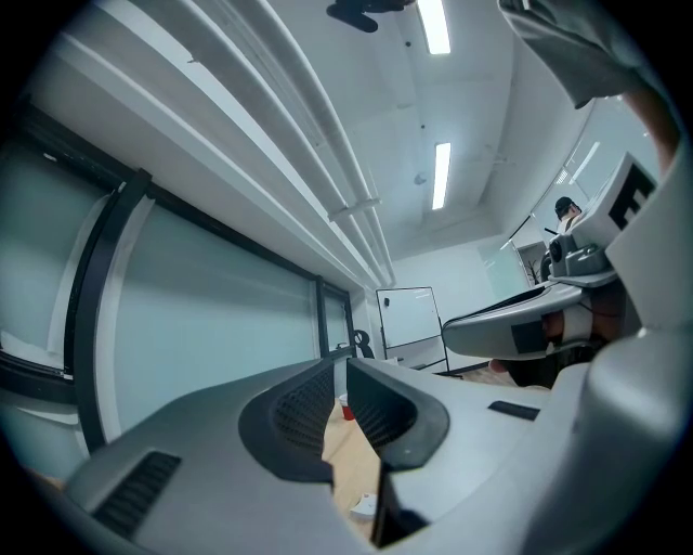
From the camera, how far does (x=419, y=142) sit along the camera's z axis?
166.8 cm

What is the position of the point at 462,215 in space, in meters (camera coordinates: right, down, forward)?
(2.818, -1.493, 3.178)

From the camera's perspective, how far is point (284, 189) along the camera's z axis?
0.947 metres

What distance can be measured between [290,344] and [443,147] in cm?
259.7

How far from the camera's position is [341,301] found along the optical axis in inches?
98.09

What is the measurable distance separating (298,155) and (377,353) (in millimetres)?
2568

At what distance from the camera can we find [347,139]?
699mm

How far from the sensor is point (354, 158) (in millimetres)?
815

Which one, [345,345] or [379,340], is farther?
[379,340]

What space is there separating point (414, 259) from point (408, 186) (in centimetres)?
157.1

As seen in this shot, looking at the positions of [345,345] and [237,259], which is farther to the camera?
[345,345]

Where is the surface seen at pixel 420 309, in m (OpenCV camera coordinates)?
(1.318, 0.519, 2.577)

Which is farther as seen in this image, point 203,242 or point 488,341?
point 203,242

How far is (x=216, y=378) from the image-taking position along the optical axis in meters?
0.641

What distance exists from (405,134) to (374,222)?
4.657 ft

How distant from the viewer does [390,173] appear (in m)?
2.147

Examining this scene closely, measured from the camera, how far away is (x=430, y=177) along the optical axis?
2211mm
